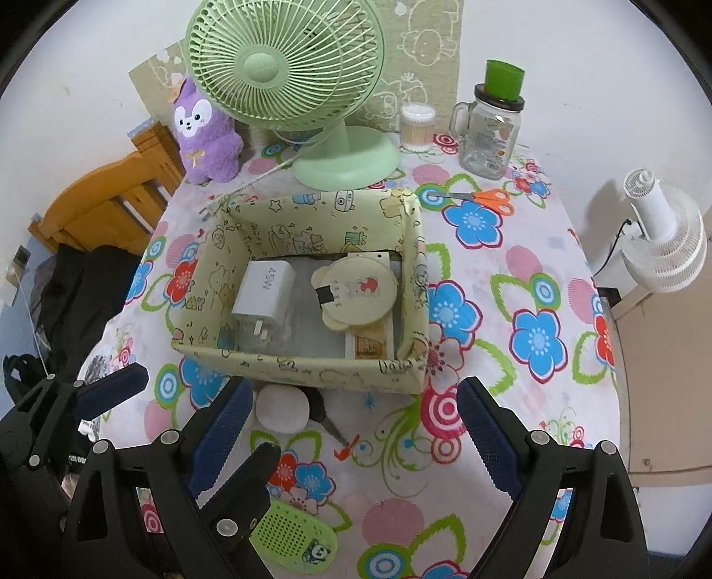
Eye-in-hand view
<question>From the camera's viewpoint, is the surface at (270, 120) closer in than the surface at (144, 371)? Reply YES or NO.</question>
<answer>NO</answer>
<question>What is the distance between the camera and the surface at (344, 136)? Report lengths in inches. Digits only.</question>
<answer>14.0</answer>
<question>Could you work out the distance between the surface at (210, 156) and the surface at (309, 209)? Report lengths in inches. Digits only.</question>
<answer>11.4</answer>
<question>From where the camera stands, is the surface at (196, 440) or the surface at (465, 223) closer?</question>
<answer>surface at (196, 440)</answer>
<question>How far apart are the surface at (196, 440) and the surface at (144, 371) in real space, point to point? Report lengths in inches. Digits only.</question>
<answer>4.0</answer>
